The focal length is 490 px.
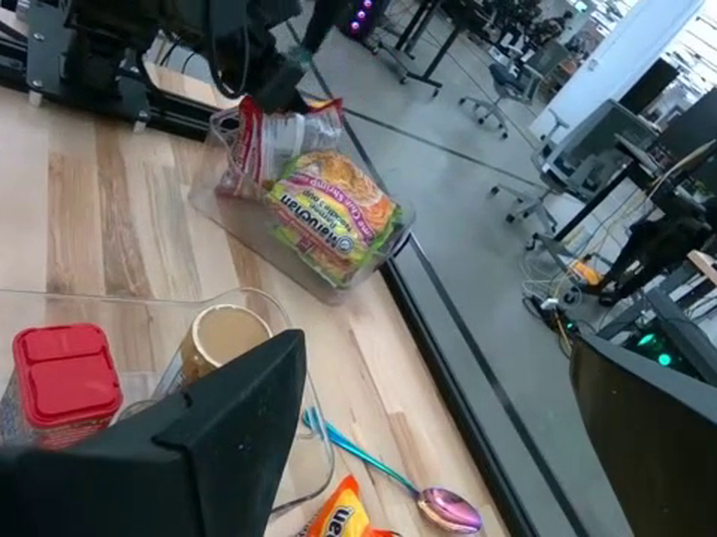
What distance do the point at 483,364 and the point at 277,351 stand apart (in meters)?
2.317

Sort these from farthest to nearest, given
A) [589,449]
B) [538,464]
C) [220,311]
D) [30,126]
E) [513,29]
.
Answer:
1. [513,29]
2. [589,449]
3. [538,464]
4. [30,126]
5. [220,311]

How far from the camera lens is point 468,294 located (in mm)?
2682

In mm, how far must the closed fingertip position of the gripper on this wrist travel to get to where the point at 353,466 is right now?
390

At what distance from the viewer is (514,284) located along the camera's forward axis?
3.094 metres

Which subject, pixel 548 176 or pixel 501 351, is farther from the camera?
pixel 548 176

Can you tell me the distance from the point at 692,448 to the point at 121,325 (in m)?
0.450

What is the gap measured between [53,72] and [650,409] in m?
0.701

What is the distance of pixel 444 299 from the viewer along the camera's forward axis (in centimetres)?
251.8

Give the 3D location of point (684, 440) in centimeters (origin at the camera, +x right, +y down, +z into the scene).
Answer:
(4.8, 2.5, 6.7)

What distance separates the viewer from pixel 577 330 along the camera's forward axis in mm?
3010

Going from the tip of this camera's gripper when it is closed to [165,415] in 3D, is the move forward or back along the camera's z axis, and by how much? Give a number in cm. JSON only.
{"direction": "back", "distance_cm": 4.0}

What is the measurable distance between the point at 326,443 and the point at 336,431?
18 mm

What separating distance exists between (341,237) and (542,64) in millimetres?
5371

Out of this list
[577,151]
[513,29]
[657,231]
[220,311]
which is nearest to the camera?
[220,311]

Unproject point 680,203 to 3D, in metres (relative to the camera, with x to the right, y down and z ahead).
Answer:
(2.002, -0.405, 2.857)

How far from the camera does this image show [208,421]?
6.6 centimetres

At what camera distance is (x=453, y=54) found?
545.2 cm

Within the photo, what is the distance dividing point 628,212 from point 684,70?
1721 mm

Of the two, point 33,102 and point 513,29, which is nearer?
point 33,102

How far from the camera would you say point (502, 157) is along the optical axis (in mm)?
4855

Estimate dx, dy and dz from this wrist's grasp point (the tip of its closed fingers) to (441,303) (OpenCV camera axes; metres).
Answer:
(0.411, 0.162, 2.368)

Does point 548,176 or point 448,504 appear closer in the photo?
point 448,504

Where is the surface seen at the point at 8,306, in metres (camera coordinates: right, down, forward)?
(-0.273, 0.030, 0.399)

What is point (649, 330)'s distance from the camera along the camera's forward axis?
2.569 m

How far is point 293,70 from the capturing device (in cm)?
45.8

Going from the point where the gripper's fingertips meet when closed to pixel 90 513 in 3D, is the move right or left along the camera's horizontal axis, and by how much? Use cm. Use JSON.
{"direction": "left", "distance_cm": 4.3}
